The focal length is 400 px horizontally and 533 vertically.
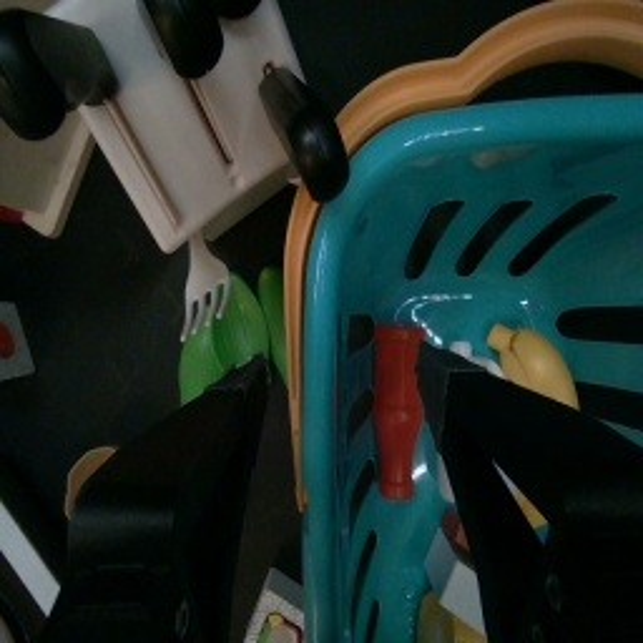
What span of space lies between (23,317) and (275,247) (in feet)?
0.540

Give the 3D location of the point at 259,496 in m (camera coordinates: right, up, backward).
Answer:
(-0.040, -0.083, -0.247)

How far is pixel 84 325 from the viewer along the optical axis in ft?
0.820

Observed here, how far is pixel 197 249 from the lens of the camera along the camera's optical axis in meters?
0.243

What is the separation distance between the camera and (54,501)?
0.246 meters

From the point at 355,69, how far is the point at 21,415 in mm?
264

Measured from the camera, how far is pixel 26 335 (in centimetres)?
24.8

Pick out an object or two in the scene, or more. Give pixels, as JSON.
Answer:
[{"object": "knife block", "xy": [179, 129]}, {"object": "teal basket", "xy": [516, 229]}]

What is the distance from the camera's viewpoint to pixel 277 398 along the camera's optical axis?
0.245 metres

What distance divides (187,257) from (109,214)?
55 millimetres

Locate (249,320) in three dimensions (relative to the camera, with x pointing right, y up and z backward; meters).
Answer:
(-0.044, 0.000, -0.235)

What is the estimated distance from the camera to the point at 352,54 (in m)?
0.232

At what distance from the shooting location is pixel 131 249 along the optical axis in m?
0.249

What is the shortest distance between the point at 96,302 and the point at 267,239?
11.4 cm

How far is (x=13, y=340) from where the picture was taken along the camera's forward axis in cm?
23.8
